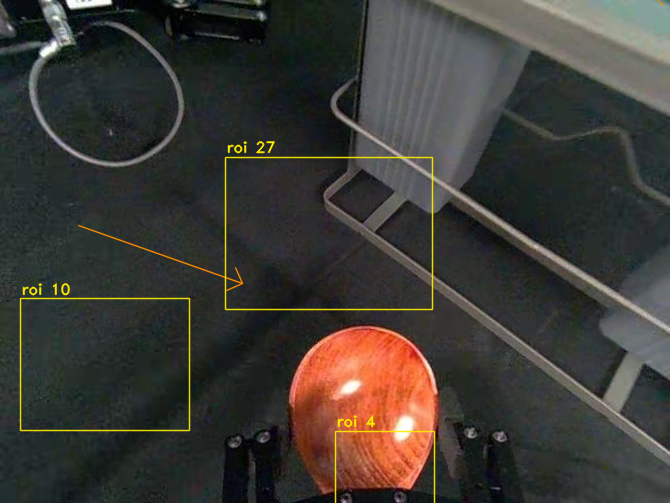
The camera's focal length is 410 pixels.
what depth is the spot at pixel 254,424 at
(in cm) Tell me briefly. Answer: The depth is 20.9 cm.
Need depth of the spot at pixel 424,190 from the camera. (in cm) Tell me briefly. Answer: 21.2 cm from the camera.
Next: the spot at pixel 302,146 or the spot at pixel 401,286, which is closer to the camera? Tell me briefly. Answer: The spot at pixel 401,286 is closer to the camera.
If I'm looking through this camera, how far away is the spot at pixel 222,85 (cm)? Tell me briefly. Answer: Somewhere near 32.7 cm.
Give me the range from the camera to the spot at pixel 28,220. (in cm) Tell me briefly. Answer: Approximately 26.2 cm.
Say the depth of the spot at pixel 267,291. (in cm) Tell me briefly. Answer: I'd say 24.3 cm.
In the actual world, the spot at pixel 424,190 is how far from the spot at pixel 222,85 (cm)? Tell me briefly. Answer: About 20.4 cm, straight-line.
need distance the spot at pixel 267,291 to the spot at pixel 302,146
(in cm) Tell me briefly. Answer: Around 11.5 cm.
